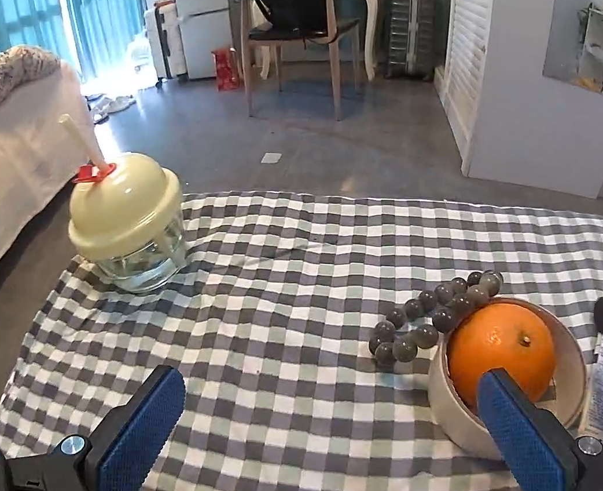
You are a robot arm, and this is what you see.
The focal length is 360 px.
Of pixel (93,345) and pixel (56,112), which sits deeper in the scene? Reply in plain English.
When pixel (93,345) and pixel (56,112) are compared by camera distance, the farther is pixel (56,112).
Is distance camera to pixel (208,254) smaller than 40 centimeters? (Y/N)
Y.
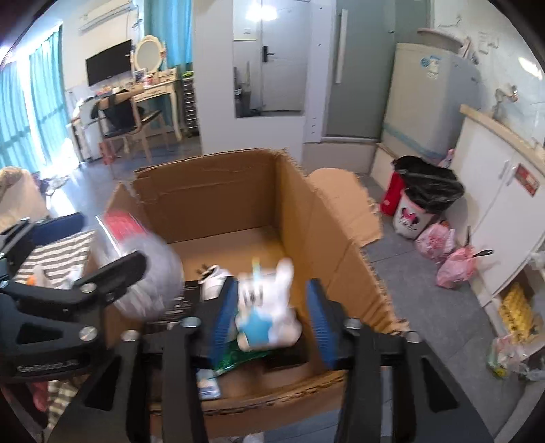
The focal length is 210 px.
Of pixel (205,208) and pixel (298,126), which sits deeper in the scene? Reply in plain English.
When pixel (205,208) and pixel (298,126) are compared by camera distance, the farther is pixel (298,126).
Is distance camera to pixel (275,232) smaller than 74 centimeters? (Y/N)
Y.
